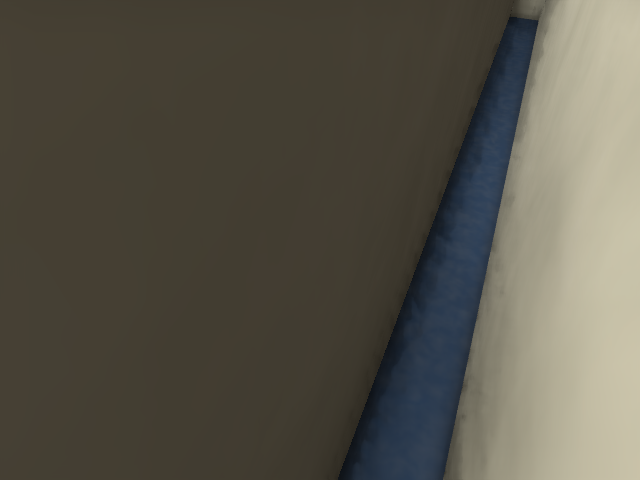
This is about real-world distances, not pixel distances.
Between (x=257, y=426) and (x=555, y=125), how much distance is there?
826 millimetres

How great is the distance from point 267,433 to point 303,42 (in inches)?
9.88

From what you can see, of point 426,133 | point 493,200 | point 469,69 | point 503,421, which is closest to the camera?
point 503,421

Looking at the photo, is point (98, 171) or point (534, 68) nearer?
point (98, 171)

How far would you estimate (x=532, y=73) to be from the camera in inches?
79.50

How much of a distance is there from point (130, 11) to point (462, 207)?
156.4 cm

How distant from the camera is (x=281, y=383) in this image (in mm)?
302

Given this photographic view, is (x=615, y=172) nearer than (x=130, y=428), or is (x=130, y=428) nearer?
(x=130, y=428)

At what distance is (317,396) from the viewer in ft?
1.441

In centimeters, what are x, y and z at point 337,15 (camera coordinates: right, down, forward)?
(0.8, -10.8, 21.0)

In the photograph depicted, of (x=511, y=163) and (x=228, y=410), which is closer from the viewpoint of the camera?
(x=228, y=410)

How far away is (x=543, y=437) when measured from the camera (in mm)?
377

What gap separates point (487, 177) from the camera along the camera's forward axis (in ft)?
5.574

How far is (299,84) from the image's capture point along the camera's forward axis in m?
0.192

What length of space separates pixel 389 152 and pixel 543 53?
65.21 inches

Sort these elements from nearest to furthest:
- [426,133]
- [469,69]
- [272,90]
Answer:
1. [272,90]
2. [426,133]
3. [469,69]

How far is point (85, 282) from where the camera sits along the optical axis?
4.30 inches

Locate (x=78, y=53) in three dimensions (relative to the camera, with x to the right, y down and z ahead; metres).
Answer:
(-0.049, -0.038, 0.090)

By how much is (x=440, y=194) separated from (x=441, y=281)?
0.305 m

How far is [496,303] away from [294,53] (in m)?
0.848

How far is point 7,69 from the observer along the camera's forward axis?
78 millimetres

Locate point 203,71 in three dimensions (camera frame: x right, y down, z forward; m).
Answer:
(-0.034, -0.049, 0.129)

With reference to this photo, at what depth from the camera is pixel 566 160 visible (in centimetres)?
63.9
